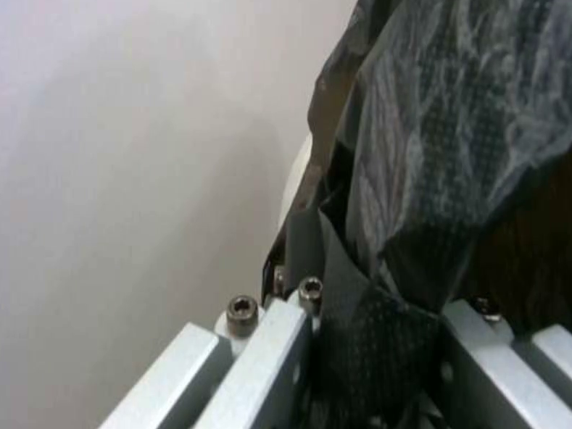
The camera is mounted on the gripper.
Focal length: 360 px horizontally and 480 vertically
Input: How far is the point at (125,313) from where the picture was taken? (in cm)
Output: 27.0
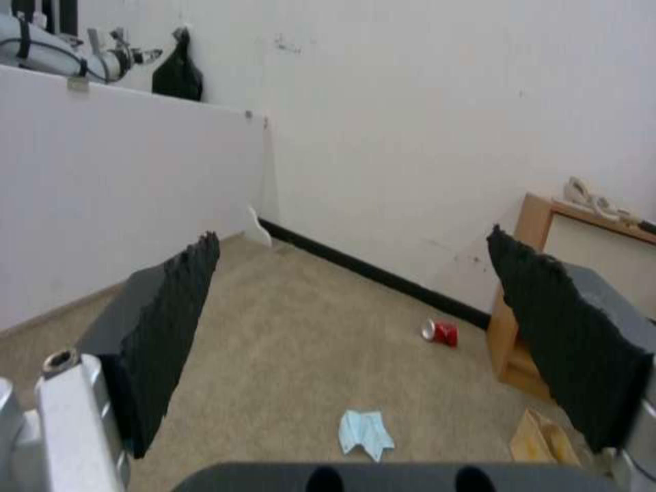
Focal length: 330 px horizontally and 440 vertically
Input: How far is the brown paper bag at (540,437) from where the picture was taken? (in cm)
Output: 74.2
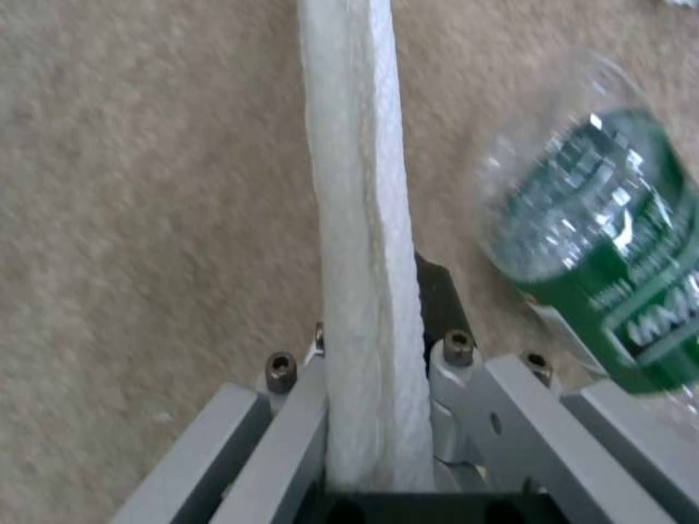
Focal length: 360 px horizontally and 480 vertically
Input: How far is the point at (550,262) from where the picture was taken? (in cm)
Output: 11.8
